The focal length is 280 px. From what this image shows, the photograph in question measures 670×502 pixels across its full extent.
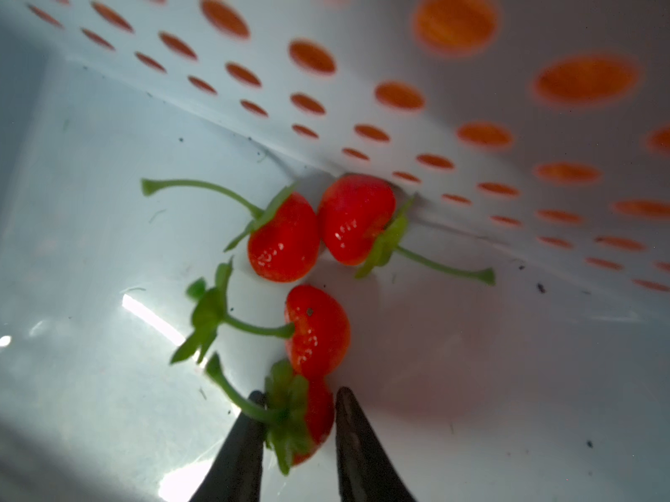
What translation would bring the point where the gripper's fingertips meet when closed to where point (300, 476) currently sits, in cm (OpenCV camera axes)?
(-0.3, 2.9, 0.9)

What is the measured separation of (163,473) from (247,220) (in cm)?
9.4

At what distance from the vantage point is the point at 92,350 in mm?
94

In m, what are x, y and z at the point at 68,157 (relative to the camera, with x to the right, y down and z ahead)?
(-0.093, -0.031, 0.088)

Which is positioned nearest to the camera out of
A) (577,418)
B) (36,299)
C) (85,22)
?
(85,22)

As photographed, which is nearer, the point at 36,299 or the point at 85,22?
the point at 85,22

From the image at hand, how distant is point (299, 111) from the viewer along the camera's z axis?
65 mm

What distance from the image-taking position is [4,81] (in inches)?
2.91

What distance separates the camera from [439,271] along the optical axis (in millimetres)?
104

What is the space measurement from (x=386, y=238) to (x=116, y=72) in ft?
0.331

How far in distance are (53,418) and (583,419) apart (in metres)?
0.195

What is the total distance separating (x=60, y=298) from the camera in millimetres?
91

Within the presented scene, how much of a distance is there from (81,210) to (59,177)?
0.52 inches

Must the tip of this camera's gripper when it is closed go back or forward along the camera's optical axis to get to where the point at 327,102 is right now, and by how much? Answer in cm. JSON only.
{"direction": "back", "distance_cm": 3.9}

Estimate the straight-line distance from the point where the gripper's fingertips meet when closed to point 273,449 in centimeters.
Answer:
1.5

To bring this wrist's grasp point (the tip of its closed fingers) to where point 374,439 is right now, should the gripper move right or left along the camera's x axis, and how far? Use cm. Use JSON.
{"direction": "right", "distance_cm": 2.0}

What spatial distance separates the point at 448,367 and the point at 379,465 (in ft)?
0.169

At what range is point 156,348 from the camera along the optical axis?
96 mm

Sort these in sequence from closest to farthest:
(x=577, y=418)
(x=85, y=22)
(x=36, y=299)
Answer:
1. (x=85, y=22)
2. (x=36, y=299)
3. (x=577, y=418)

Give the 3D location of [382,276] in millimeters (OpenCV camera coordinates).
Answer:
(16, 8, 102)

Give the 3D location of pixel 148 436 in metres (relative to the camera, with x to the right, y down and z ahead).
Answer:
(-0.070, 0.064, 0.098)

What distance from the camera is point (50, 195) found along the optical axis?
8.8 centimetres

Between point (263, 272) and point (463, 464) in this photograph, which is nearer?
point (263, 272)

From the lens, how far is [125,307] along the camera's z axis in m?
0.094

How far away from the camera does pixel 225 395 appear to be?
0.323ft

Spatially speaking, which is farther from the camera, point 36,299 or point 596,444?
point 596,444

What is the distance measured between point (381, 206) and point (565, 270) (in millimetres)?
68
